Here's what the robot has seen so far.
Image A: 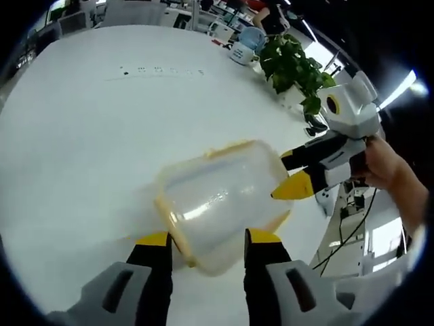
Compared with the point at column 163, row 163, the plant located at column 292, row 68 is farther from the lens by 19.0 centimetres.
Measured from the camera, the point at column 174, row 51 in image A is 35.3 centimetres away.
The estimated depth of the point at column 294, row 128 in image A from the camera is 48.3 centimetres.
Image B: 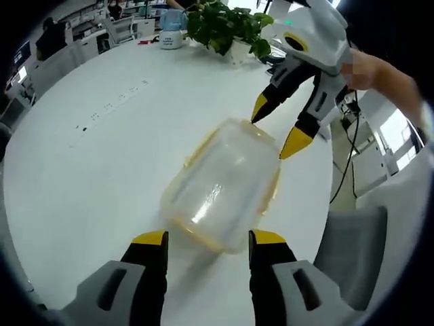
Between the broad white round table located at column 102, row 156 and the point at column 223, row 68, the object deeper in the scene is the point at column 223, row 68.
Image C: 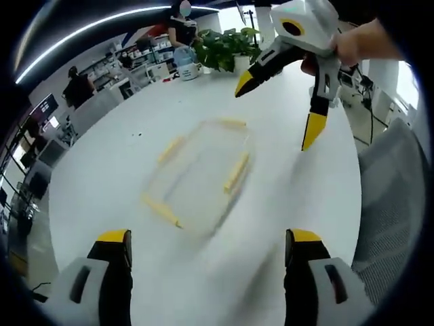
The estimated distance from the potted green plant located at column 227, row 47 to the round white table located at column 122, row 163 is 62.7 centimetres.
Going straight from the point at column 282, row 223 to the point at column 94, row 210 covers 39.2 centimetres.
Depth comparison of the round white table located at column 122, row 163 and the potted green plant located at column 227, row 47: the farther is the potted green plant.
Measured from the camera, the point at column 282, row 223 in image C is 18.0 centimetres away.
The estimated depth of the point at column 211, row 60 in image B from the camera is 46.1 centimetres.
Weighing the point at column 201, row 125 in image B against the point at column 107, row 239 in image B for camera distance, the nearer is the point at column 107, row 239 in image B.
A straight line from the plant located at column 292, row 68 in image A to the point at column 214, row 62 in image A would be 28.8 centimetres long.
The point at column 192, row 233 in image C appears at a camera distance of 19.4 centimetres.
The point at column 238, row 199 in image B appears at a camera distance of 23.2 centimetres.
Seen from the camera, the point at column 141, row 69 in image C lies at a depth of 204.2 centimetres.
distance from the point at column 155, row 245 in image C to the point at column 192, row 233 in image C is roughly 6.6 centimetres
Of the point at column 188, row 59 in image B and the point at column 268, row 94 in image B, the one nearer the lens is the point at column 268, row 94 in image B.
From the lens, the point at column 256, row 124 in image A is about 34.9 centimetres away.
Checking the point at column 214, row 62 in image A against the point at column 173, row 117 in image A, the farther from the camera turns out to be the point at column 214, row 62 in image A.
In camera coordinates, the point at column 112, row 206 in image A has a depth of 13.7 centimetres.
